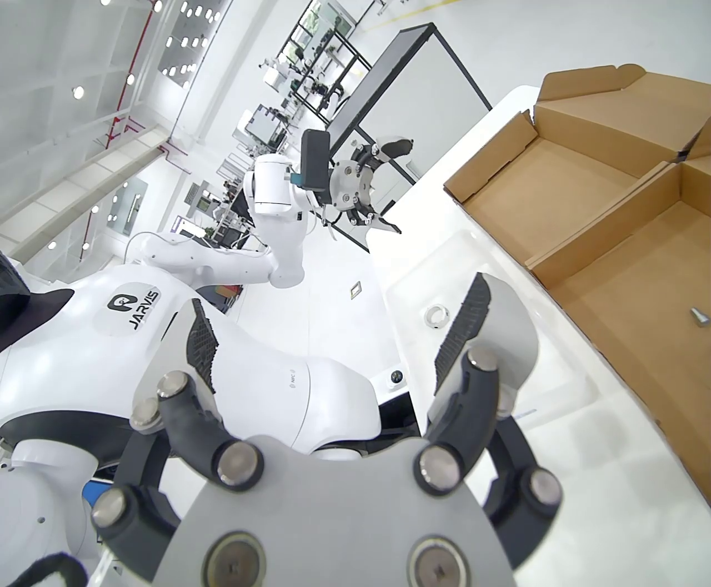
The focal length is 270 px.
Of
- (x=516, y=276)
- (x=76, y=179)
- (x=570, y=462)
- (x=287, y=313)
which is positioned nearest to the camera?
(x=570, y=462)

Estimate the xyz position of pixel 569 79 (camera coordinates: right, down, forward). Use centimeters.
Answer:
(46.7, -41.3, 47.4)

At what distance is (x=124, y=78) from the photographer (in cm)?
448.8

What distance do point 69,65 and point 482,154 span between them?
19.106 feet

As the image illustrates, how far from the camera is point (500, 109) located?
2.209 ft

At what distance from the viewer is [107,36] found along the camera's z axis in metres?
3.752

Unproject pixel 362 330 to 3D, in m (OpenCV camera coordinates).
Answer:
(0.174, 0.344, 2.020)

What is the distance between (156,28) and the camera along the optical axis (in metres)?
4.112

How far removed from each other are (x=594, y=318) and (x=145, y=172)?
707.1cm

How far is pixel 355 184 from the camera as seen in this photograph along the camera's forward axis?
387mm

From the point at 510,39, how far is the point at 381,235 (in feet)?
8.076

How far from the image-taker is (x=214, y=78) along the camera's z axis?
456.0cm

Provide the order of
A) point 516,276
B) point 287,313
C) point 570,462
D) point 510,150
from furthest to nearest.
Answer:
point 287,313 > point 510,150 > point 516,276 > point 570,462

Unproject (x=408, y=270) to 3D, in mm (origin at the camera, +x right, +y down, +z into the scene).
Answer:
(180, -38, 688)

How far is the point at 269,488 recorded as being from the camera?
0.054 meters

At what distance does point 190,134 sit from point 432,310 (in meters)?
6.433

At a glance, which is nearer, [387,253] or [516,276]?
[516,276]

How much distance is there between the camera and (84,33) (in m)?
3.370

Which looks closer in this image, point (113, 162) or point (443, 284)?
point (443, 284)

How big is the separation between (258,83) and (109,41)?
2.320m

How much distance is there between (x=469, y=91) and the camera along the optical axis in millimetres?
882

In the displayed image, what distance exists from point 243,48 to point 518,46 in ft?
14.253

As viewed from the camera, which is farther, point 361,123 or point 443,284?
point 361,123
